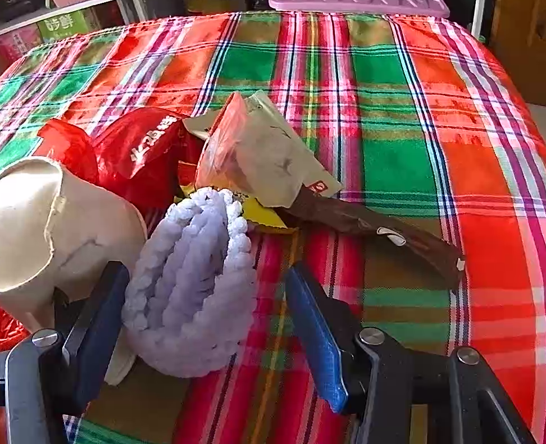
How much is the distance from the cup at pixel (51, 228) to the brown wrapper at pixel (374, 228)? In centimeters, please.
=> about 12.8 cm
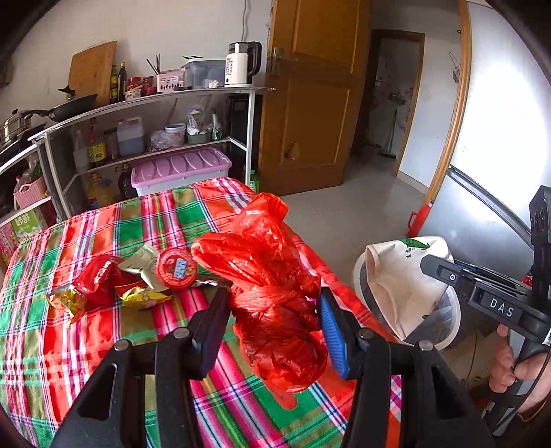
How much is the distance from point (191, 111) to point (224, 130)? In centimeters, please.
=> about 33.3 cm
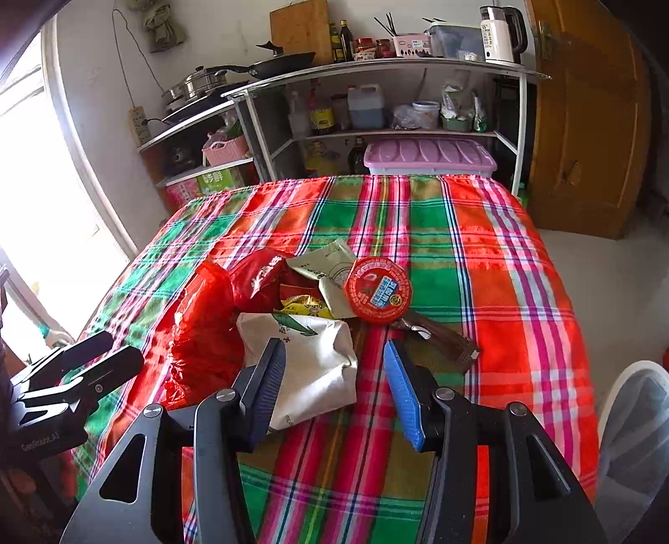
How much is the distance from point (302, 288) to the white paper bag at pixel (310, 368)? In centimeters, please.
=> about 8.1 cm
